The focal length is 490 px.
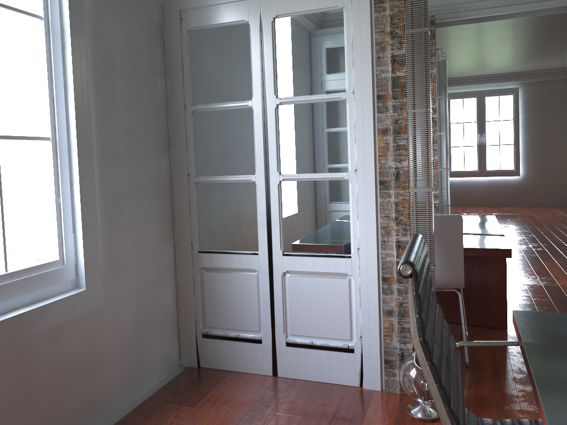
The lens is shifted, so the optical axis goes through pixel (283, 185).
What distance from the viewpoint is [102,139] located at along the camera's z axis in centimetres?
246

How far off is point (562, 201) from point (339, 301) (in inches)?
395

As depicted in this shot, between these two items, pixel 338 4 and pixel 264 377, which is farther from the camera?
pixel 264 377

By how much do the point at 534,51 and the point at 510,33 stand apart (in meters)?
1.73

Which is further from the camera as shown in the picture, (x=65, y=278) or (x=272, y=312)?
(x=272, y=312)

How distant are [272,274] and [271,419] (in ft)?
2.52

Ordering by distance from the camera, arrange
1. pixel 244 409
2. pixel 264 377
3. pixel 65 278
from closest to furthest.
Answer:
pixel 65 278, pixel 244 409, pixel 264 377

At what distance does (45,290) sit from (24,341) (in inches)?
10.5

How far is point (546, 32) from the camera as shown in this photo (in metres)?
7.27

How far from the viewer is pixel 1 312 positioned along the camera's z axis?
2.00m

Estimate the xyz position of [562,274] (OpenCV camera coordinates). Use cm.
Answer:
(282, 90, 496)

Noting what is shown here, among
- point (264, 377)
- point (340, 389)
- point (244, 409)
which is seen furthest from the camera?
point (264, 377)

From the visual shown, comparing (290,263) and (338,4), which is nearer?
(338,4)

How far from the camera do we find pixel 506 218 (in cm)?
915

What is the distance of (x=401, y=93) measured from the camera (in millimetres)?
2501

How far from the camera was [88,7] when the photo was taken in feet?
7.84

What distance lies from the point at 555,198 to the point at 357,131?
1006cm

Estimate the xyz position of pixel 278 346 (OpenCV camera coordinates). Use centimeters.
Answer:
(-3, 94, 285)

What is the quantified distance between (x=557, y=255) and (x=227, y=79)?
4.86 meters

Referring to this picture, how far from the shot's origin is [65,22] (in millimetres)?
2306

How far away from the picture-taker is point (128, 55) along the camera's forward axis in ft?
8.76

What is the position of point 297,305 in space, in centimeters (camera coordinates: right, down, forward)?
(8, 69, 281)

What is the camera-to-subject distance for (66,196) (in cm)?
232
